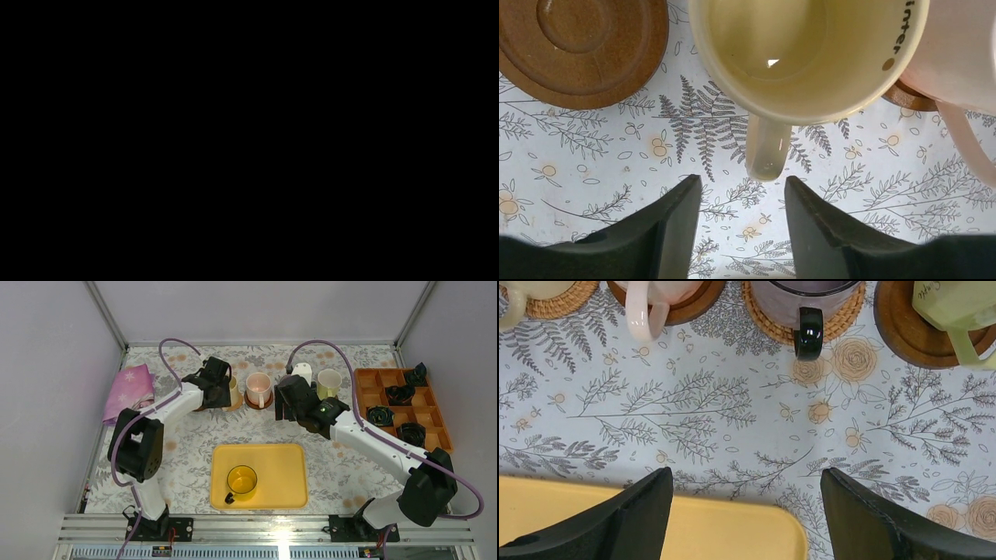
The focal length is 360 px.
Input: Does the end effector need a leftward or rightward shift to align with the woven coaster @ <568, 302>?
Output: left
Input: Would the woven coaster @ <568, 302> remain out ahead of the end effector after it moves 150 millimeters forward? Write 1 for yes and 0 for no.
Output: 1
